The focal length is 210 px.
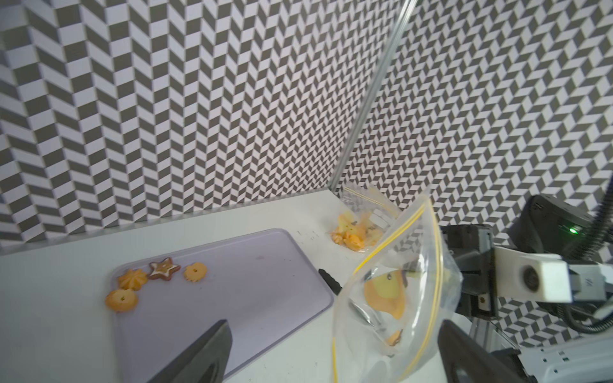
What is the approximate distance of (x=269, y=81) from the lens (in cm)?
54.5

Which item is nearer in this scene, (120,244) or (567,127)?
(120,244)

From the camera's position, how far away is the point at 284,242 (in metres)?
0.641

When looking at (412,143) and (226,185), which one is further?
(412,143)

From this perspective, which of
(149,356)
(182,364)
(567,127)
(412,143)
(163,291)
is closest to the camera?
(182,364)

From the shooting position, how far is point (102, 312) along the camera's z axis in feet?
1.171

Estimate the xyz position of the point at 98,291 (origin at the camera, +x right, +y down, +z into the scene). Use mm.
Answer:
(-395, 146, 377)

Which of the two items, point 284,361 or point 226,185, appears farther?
point 226,185

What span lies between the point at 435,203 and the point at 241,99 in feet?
2.259

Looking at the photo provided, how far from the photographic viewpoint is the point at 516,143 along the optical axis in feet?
1.941

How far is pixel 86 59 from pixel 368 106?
77.6cm

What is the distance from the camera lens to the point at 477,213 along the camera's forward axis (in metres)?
0.680

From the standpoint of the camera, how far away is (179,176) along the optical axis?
1.753 ft

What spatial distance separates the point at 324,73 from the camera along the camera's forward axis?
64.4 cm

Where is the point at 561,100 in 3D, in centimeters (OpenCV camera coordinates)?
(58.8, -23.8, 52.4)

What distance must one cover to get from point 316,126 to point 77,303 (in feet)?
2.275

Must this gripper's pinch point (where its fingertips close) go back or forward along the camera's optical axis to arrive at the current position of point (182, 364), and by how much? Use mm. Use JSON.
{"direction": "back", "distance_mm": 30}

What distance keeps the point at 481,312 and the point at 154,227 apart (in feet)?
2.114

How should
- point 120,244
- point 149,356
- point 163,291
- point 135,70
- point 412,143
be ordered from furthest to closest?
1. point 412,143
2. point 120,244
3. point 163,291
4. point 135,70
5. point 149,356

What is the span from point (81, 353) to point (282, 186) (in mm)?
599

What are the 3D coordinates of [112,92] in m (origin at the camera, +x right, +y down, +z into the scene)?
(-0.362, -0.179, 0.370)

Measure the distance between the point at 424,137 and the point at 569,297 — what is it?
0.670m

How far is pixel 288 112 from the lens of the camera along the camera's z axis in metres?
0.641

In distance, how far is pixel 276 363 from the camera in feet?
1.300

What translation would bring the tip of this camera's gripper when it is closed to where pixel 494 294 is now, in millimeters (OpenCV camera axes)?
(180, 39, 129)

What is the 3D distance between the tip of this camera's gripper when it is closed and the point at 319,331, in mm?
435

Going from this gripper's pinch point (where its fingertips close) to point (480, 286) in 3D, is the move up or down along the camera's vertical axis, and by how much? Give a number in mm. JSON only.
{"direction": "down", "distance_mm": 32}
